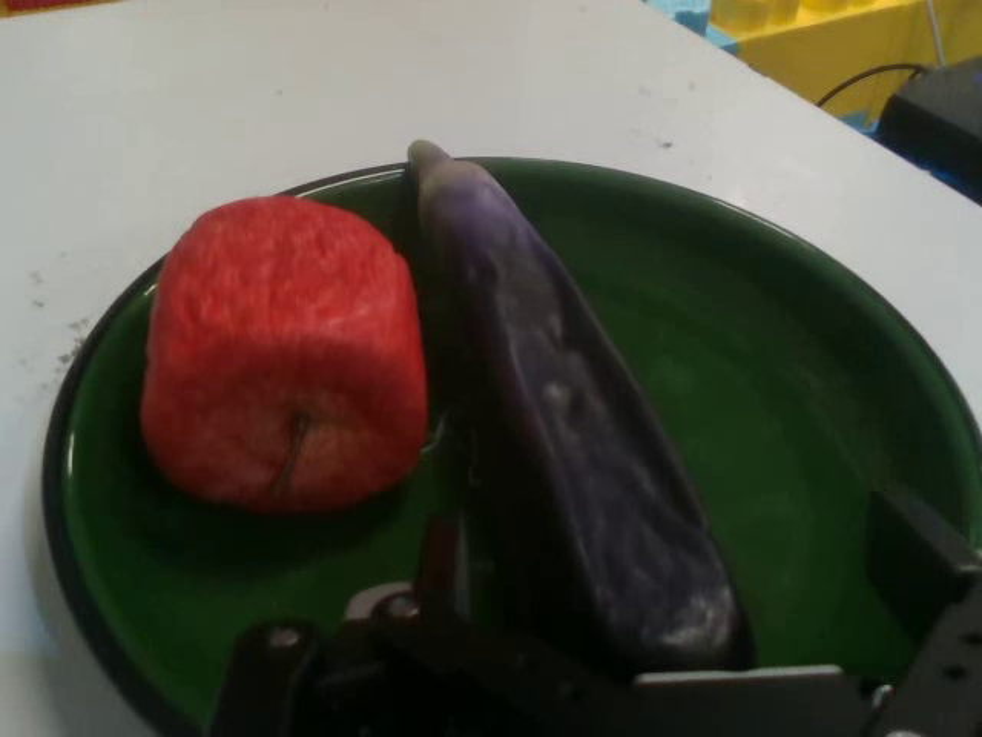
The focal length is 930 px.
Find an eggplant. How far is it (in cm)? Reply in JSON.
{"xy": [619, 575], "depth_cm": 18.2}
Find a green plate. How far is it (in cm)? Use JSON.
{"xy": [803, 399], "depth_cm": 26.5}
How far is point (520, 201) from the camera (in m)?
0.309
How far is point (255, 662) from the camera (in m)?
0.116
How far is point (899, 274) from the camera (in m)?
0.333
